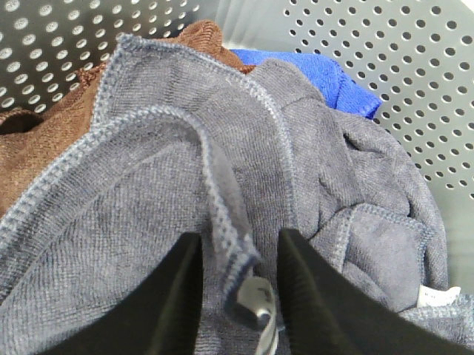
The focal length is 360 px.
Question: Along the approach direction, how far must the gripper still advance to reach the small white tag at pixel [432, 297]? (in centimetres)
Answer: Roughly 5.8 cm

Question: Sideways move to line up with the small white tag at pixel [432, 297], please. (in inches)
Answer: 4.2 in to the right

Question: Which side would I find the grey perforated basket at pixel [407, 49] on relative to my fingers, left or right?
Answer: Right

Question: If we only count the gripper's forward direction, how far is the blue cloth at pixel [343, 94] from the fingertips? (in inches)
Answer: Roughly 5.1 in

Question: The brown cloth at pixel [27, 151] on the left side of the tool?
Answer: Yep

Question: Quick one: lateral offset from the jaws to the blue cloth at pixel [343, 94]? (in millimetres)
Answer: 70 mm to the right

